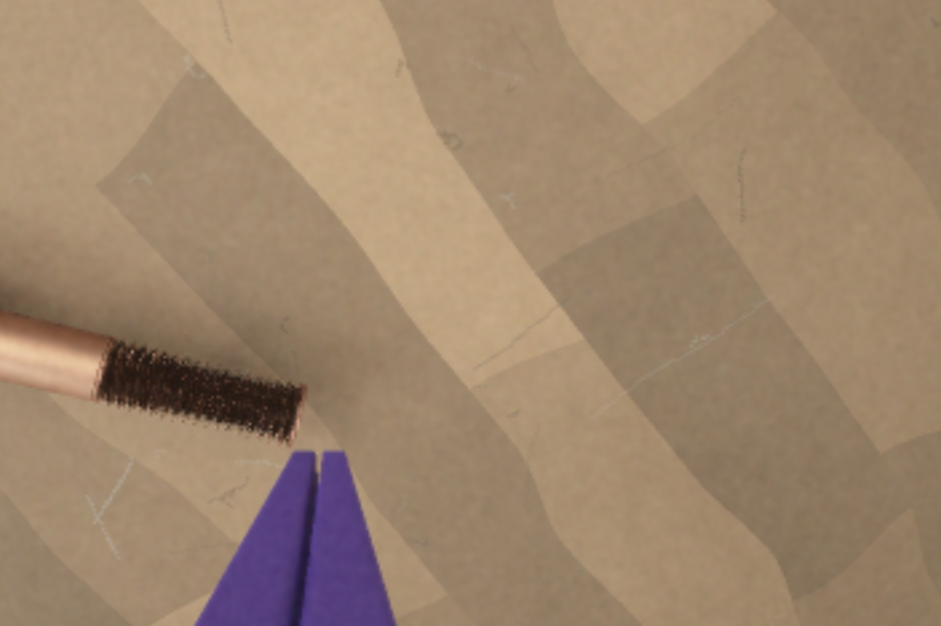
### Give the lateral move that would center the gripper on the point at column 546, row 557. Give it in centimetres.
right: 4.0 centimetres

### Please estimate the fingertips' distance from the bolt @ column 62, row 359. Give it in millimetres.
65 millimetres

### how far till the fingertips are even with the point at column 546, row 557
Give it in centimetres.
5.8 centimetres

